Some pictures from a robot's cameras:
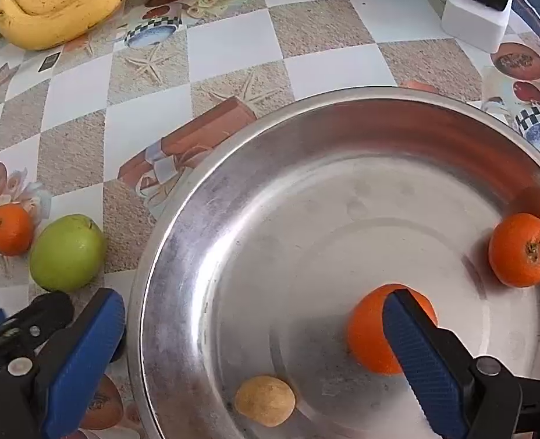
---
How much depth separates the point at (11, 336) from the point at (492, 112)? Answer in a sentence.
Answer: My estimate is 0.079 meters.
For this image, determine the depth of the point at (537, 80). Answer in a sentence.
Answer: It's roughly 0.194 meters from the lens.
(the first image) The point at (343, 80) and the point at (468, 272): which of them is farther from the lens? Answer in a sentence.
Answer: The point at (343, 80) is deeper.
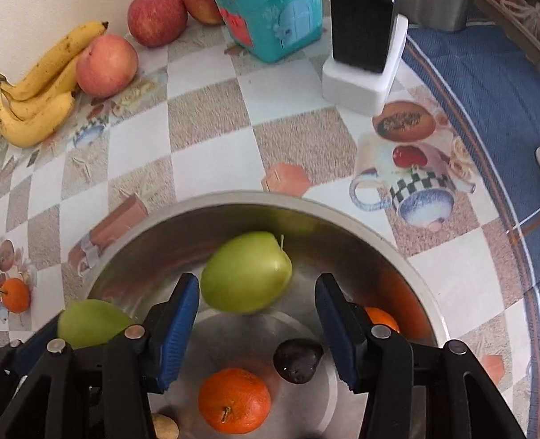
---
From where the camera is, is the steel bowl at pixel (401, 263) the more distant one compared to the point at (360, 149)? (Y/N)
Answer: N
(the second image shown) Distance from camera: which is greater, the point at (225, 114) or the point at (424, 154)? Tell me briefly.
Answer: Farther: the point at (225, 114)
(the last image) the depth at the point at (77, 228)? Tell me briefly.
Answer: Roughly 0.199 meters from the viewpoint.
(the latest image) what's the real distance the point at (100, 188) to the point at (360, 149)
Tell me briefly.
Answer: ~0.215 meters
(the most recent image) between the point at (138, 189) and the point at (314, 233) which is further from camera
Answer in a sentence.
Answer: I think the point at (138, 189).
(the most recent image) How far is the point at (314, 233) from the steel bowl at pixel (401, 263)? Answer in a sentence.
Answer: I get 0.048 meters.
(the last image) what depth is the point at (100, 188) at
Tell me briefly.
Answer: 0.206 meters, roughly.
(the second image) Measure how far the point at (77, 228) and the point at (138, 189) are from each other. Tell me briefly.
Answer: approx 0.074 meters
